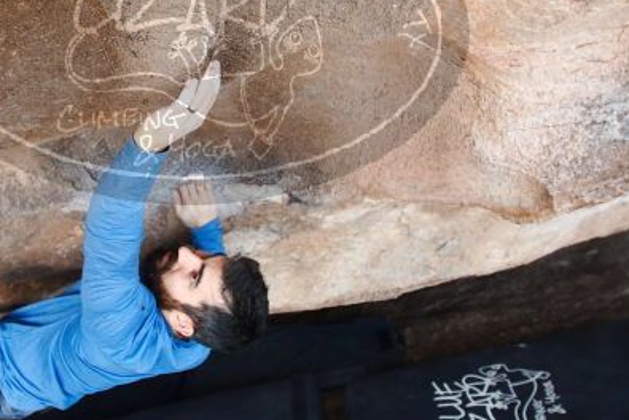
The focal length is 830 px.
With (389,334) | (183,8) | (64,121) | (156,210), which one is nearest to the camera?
(183,8)

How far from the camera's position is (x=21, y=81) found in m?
1.30

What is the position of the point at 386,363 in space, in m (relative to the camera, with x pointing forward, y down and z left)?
(2.47, 0.45, -0.20)

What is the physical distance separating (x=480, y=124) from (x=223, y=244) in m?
0.59

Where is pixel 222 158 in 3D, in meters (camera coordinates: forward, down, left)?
(1.67, -0.10, 0.19)

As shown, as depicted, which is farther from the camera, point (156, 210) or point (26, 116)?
point (156, 210)

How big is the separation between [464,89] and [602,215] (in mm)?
798

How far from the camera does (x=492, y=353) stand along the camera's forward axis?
2.22m

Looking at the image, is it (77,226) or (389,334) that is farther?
(389,334)

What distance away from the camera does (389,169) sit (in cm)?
178

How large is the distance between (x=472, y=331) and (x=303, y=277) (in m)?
0.71

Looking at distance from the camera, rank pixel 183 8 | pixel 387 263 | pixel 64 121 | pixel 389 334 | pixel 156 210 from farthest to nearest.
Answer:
pixel 389 334 > pixel 387 263 > pixel 156 210 > pixel 64 121 > pixel 183 8

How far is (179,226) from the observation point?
1771 millimetres

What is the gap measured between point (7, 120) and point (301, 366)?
1323 mm

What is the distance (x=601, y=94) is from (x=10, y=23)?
3.46 ft

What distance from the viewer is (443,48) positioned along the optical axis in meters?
1.46

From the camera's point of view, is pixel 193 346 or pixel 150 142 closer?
pixel 150 142

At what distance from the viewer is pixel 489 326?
8.38 feet

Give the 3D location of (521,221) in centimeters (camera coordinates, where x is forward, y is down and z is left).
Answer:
(183, 2, -43)

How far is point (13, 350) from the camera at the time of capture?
172 cm

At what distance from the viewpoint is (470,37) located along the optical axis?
4.61ft

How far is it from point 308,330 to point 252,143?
1.02 meters

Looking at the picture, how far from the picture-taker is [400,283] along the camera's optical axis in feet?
7.16
